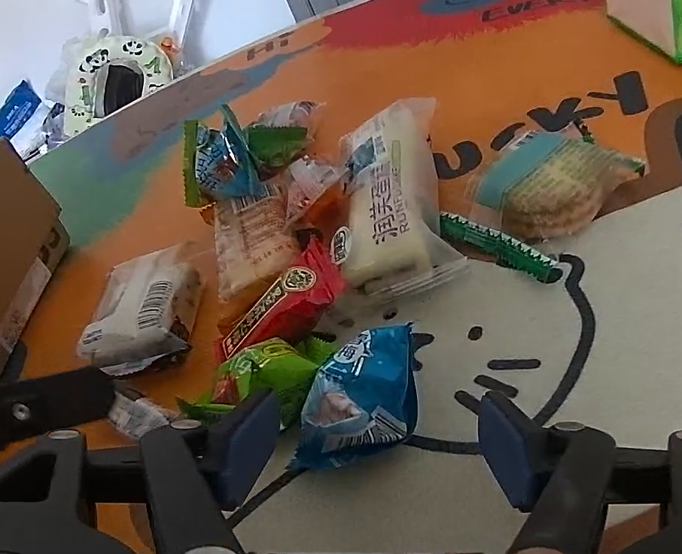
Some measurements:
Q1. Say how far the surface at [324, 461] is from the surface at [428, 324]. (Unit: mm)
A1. ~71 mm

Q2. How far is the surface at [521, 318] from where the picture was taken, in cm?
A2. ~19.7 cm

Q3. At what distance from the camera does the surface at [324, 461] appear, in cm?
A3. ~16.7 cm

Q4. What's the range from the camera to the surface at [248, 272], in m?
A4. ~0.239 m

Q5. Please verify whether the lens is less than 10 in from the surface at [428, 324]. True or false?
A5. True

